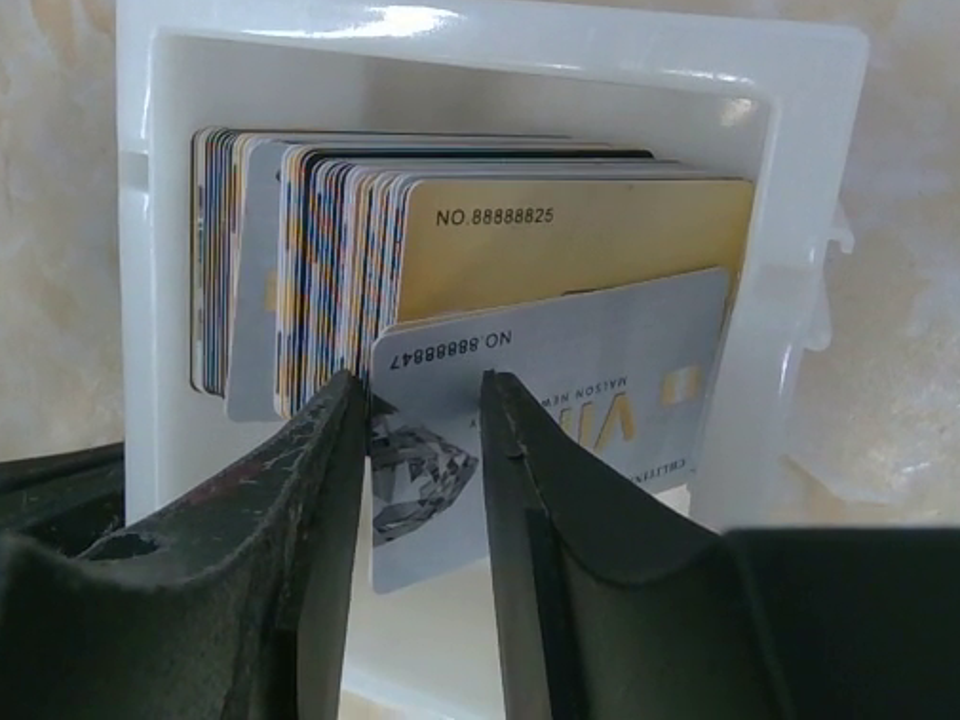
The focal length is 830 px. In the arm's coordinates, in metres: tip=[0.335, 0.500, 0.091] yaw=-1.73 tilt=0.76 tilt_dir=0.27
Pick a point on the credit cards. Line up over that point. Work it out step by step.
Credit cards: pixel (478, 236)
Spot straight below the gripper: (425, 382)
Offset right in the image ≈ 0.010 m
Offset up in the image ≈ 0.028 m
Image right, in the arm's axes = (cos(yaw), sin(yaw)) = (cos(-1.73), sin(-1.73)) = (-0.159, -0.987)
Image up, in the arm's axes = (-sin(yaw), cos(yaw)) = (0.987, -0.159)
Move = offset right · image right + offset up · image up = 0.010 · (-0.159, -0.987) + 0.028 · (0.987, -0.159) = (0.026, -0.014) m
Target = tip + move = (0.335, 0.500) + (0.026, -0.014) = (0.361, 0.486) m
Distance to move = √(0.026² + (-0.014)²) = 0.030 m
Lined up to begin with (within 0.02 m)? 0.030 ≥ 0.02, so no
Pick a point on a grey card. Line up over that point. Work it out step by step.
Grey card: pixel (601, 360)
Spot straight below the gripper: (425, 382)
Offset right in the image ≈ 0.027 m
Offset up in the image ≈ 0.001 m
Image right, in the arm's axes = (cos(yaw), sin(yaw)) = (cos(-1.73), sin(-1.73)) = (-0.159, -0.987)
Image up, in the arm's axes = (-sin(yaw), cos(yaw)) = (0.987, -0.159)
Move = offset right · image right + offset up · image up = 0.027 · (-0.159, -0.987) + 0.001 · (0.987, -0.159) = (-0.003, -0.027) m
Target = tip + move = (0.335, 0.500) + (-0.003, -0.027) = (0.332, 0.473) m
Distance to move = √((-0.003)² + (-0.027)²) = 0.027 m
Lined up to begin with (within 0.02 m)? 0.027 ≥ 0.02, so no
